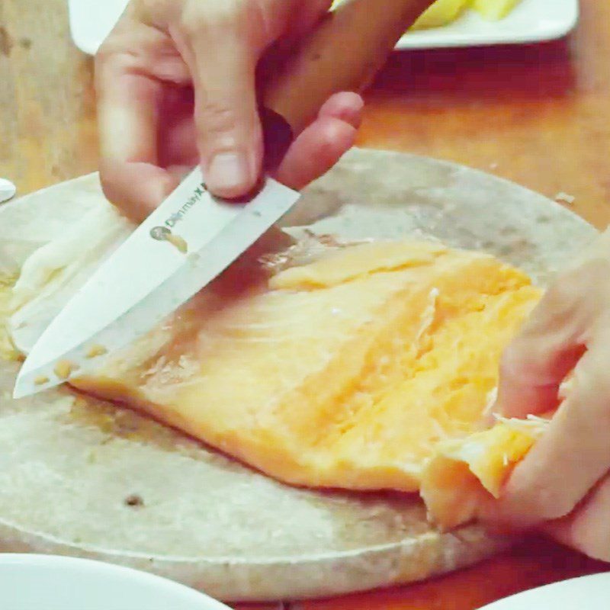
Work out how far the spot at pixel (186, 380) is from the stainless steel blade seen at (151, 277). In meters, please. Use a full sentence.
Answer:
The direct distance between the spot at pixel (186, 380) and the stainless steel blade seen at (151, 277) works out to 0.039 meters.
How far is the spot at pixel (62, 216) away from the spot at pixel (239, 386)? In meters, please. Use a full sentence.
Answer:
The direct distance between the spot at pixel (62, 216) and the spot at pixel (239, 386) works out to 0.150 meters.
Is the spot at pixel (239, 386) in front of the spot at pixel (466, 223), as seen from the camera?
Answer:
yep
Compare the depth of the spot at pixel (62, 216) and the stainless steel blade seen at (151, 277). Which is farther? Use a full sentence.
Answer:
Of the pair the spot at pixel (62, 216) and the stainless steel blade seen at (151, 277), the one farther out is the spot at pixel (62, 216).
